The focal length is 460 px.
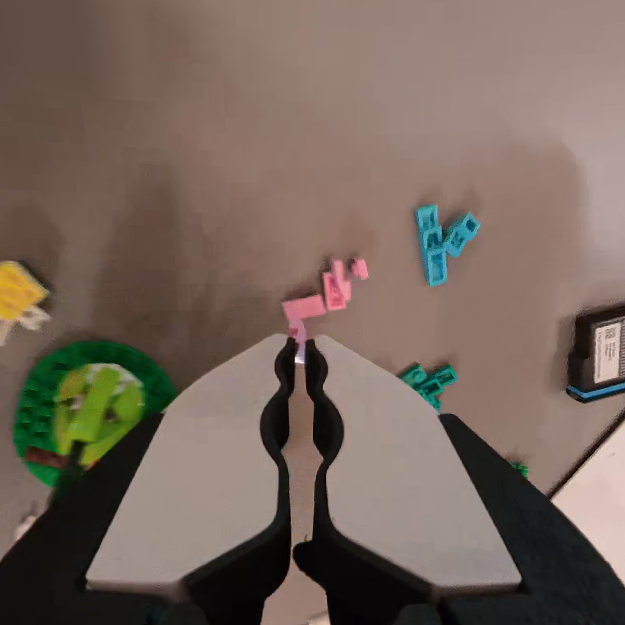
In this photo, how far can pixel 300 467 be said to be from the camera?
0.724 feet

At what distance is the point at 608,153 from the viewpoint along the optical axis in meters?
0.202

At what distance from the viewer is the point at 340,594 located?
0.069m

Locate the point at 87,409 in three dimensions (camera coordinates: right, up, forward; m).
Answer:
(-0.076, -0.034, 0.149)

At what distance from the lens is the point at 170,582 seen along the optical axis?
0.059 meters

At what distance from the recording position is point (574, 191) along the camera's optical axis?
0.204m

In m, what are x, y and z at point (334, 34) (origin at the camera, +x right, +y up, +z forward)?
(0.008, 0.095, 0.175)

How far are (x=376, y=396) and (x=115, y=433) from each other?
0.104 m

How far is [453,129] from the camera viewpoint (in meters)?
0.190

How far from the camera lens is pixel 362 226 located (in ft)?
0.637

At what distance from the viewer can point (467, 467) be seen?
0.263ft

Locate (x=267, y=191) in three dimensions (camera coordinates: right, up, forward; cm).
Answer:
(-1.7, 4.5, 18.5)

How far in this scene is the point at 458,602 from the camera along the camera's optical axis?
0.057 metres
